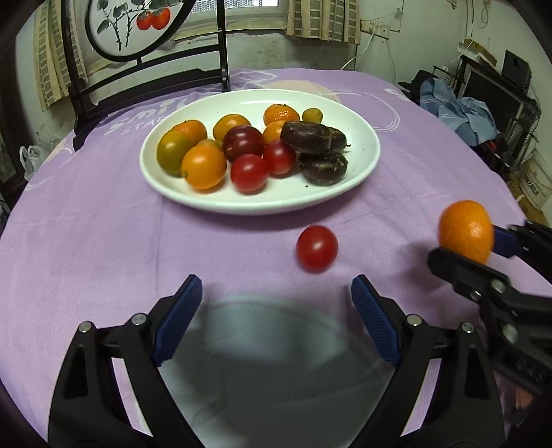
Guess how far the white plate at <358, 172> is from the lens. Use cm. Answer in JSON.
Answer: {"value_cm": 15.9}
In the real world, how wide is the lone red tomato at <316, 248>, in cm? Answer in JSON.
Answer: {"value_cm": 2.8}
What depth would a depth sensor at the camera report for the lone red tomato at <316, 248>, in cm? Answer in JSON.
Answer: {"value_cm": 12.8}
